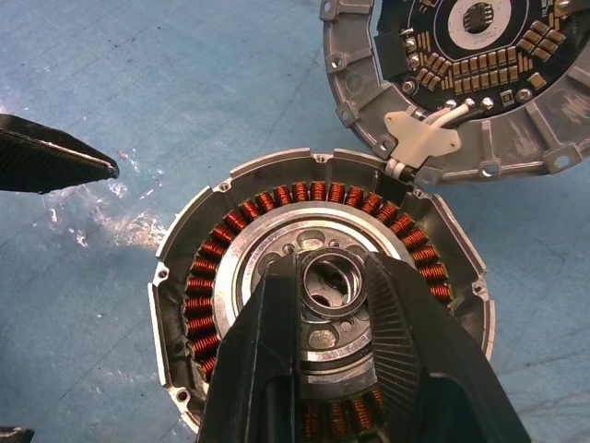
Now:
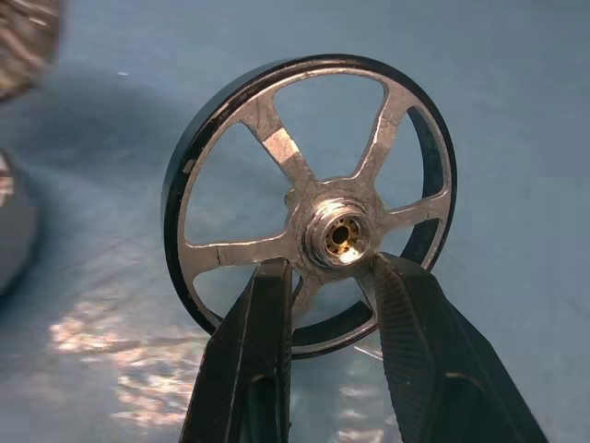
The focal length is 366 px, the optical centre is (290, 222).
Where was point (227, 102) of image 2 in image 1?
moved
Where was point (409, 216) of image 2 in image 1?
moved
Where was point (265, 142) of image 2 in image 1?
moved
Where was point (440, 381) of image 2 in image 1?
on the gripper
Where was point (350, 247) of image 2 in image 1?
moved
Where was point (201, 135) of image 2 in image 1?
moved
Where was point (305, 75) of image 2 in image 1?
moved
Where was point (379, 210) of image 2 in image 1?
moved
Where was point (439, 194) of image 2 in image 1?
moved
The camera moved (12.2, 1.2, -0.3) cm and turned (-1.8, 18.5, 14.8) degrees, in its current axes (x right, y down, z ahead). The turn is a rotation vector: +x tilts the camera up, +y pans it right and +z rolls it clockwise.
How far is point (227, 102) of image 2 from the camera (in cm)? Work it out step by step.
Match in image 1: it moved, so can't triangulate
Depth: about 8.0 cm
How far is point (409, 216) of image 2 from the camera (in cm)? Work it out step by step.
Match in image 1: it moved, so can't triangulate
Depth: about 10.3 cm
